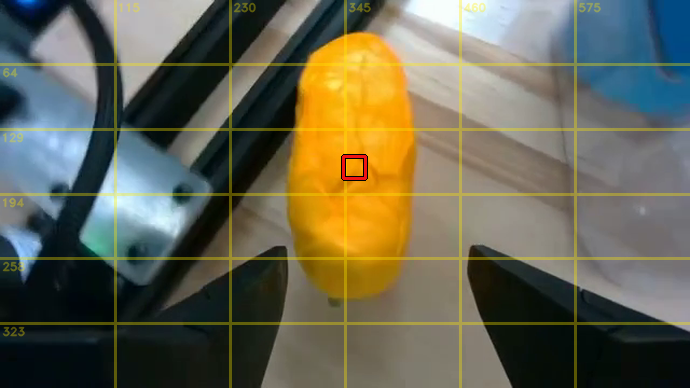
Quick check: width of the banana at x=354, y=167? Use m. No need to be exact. Roughly 0.05 m.
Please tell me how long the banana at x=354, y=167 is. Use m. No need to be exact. Roughly 0.10 m.
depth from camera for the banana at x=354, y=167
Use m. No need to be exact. Roughly 0.12 m.
